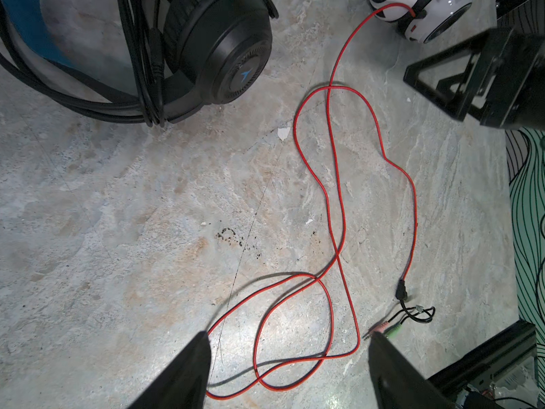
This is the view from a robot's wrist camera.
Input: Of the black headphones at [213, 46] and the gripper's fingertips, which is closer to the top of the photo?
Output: The black headphones at [213, 46] is closer to the top edge than the gripper's fingertips.
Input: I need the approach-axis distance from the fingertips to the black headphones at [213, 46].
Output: Looking down the gripper's axis, the fingertips are behind the black headphones at [213, 46] by 148 mm.
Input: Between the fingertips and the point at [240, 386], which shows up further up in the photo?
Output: The fingertips are further up in the photo.
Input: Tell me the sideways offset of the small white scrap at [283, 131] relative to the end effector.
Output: Centering the tool tip on the small white scrap at [283, 131] calls for a sideways translation of 3 mm left.
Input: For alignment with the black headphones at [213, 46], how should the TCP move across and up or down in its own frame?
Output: Aligning the claw with the black headphones at [213, 46] in the tool frame takes 55 mm left and 114 mm up.
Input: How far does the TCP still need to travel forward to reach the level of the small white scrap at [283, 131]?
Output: Moving straight along its axis, the tool tip reaches the level of the small white scrap at [283, 131] after 244 mm.
